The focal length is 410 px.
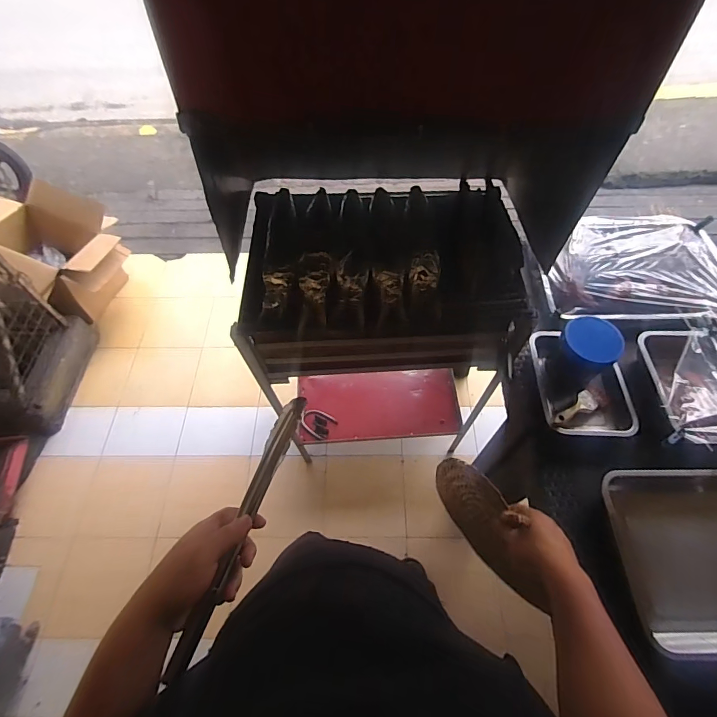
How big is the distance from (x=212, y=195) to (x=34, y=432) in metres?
1.385

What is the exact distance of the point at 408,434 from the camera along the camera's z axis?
4.811 feet

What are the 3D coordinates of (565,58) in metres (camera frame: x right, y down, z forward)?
(0.293, -0.424, 0.576)

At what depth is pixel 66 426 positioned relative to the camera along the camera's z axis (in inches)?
63.09

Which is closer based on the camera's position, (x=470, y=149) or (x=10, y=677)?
(x=470, y=149)

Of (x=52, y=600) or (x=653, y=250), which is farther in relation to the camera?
(x=52, y=600)

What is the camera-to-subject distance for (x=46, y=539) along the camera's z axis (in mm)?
1361

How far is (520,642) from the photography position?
108.4 cm

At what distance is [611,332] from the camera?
849 millimetres

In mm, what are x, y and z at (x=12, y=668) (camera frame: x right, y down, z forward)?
(-963, 863, 1136)

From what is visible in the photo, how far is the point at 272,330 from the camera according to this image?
2.611ft

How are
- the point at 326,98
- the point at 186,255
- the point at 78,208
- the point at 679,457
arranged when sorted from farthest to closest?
the point at 186,255
the point at 78,208
the point at 679,457
the point at 326,98

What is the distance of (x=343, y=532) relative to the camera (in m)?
1.478

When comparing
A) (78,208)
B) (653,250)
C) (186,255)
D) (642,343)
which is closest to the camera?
(642,343)

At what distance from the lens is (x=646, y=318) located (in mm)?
949

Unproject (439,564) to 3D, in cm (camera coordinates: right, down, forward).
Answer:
(28.4, 72.2, 142.8)

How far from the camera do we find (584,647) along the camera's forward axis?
1.578 feet

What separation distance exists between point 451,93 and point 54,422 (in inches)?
69.16

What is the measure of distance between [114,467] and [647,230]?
1894 mm

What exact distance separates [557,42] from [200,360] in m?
1.649

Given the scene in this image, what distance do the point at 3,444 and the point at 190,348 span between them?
74.8 centimetres

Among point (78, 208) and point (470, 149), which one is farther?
point (78, 208)

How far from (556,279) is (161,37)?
3.015 ft
